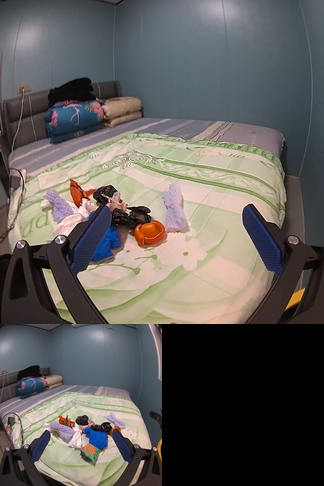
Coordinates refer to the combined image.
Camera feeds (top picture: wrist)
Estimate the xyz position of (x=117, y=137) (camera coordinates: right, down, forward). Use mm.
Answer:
(-377, -204, 1333)

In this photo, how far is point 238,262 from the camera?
220 mm

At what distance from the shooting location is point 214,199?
0.397 metres

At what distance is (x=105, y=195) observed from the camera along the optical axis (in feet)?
1.358

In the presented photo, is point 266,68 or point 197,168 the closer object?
point 197,168

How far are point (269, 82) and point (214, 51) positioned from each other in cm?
65.5

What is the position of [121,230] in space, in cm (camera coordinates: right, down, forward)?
(-9.5, 15.8, 34.2)

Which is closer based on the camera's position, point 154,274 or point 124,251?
point 154,274

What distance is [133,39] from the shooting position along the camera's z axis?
188.7cm

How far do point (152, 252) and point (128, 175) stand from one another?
0.364 metres

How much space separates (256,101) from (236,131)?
47.7 centimetres

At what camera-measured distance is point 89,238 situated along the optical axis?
82 mm

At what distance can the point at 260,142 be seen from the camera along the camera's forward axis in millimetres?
893

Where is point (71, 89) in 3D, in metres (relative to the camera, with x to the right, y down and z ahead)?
(-0.991, -0.754, 1.412)

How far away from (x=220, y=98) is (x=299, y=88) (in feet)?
2.744

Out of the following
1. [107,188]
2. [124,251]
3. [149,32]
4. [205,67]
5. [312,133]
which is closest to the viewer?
[124,251]

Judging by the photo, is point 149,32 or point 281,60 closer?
point 281,60

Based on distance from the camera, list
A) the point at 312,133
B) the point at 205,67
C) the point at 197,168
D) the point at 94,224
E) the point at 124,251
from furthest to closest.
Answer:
the point at 205,67
the point at 312,133
the point at 197,168
the point at 124,251
the point at 94,224

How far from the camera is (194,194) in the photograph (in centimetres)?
43.7

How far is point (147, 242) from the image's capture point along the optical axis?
28.9 centimetres

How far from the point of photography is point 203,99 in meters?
1.637

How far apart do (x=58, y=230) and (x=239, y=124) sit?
5.129ft

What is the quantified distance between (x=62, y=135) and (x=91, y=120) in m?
0.352
